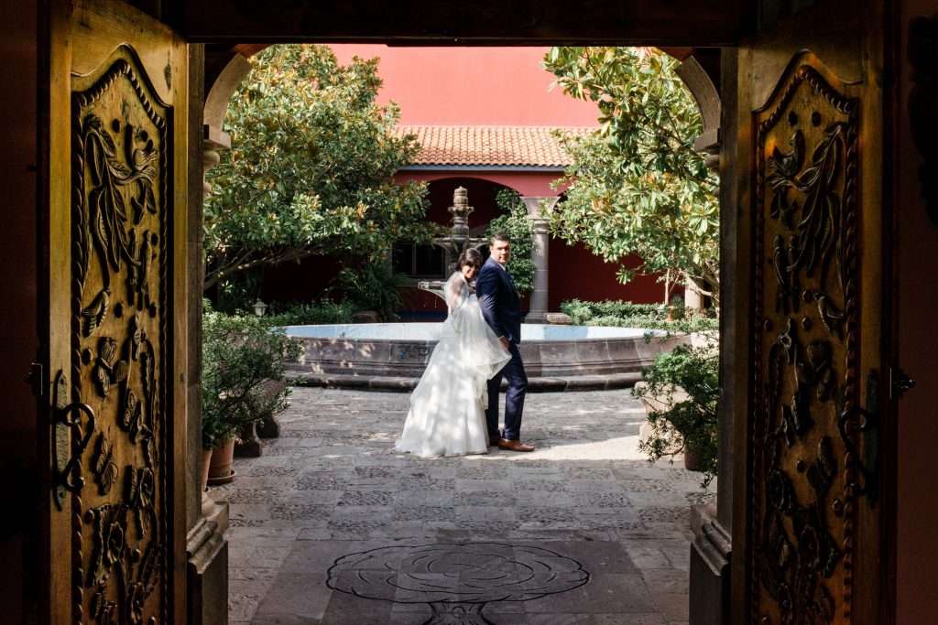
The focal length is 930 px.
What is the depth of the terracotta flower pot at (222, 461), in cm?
628.9
